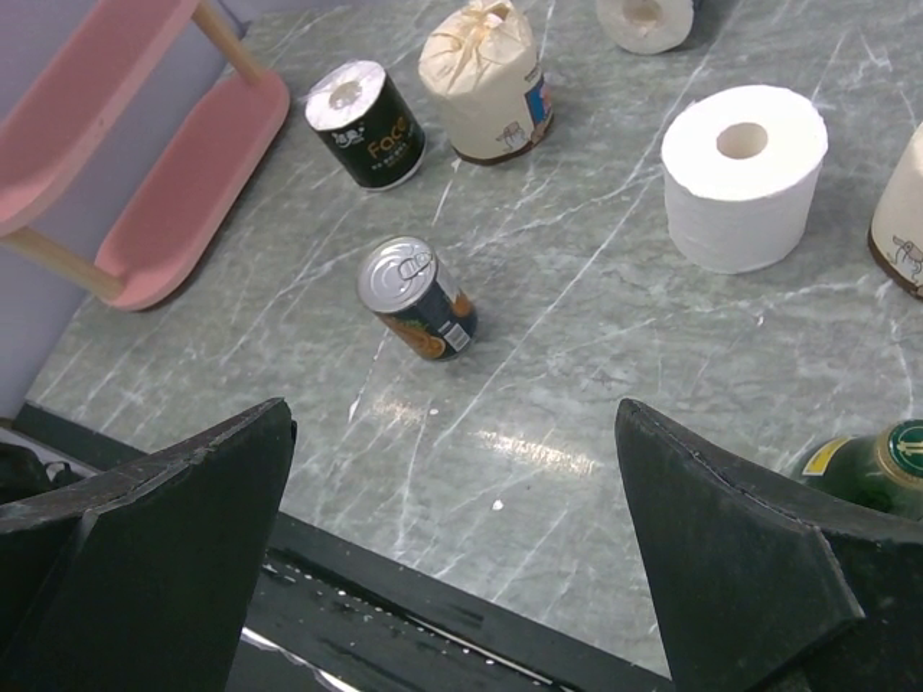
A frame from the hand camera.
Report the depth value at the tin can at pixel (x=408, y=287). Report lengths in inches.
18.3in.
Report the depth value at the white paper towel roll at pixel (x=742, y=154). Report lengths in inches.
17.3in.
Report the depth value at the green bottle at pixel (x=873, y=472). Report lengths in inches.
10.3in.
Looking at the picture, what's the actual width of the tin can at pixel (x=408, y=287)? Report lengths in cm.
6.6cm.
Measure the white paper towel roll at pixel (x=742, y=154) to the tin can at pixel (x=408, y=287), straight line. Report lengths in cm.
28.2cm.
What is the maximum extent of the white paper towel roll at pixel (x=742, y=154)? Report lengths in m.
0.145m.
